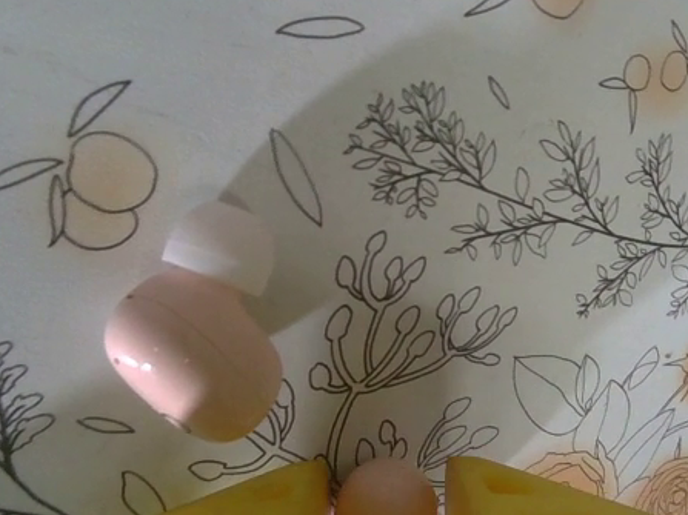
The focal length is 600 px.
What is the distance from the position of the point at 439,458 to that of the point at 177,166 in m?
0.066

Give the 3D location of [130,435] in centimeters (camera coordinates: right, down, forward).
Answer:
(-2.7, 2.3, 7.8)

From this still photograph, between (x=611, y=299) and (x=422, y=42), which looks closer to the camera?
(x=422, y=42)

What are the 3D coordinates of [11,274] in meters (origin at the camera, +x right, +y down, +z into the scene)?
(-0.036, 0.002, 0.067)

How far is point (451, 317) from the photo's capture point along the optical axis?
9.4cm

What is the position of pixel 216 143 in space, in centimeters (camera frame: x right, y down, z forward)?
(-1.5, -1.3, 7.2)

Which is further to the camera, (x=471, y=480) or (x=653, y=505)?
(x=653, y=505)

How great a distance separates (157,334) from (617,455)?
104 millimetres

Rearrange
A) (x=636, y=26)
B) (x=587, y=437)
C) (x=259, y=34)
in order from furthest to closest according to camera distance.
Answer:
(x=587, y=437), (x=636, y=26), (x=259, y=34)

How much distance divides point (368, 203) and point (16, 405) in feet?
0.162

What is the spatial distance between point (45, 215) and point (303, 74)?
33 millimetres

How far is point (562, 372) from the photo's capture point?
10.9 cm

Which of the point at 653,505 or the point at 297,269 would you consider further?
the point at 653,505

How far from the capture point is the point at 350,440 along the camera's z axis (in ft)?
0.306

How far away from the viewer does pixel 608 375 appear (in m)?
0.115

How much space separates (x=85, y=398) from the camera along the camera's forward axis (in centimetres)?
7.4

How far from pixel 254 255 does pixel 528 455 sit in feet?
0.232

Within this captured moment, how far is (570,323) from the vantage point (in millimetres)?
106

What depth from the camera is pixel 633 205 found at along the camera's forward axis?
104mm

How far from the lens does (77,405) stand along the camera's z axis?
74 millimetres

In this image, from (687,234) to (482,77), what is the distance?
0.195 feet

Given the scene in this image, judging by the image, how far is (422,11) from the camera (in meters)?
0.077

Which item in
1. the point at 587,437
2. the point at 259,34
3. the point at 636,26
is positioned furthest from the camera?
the point at 587,437
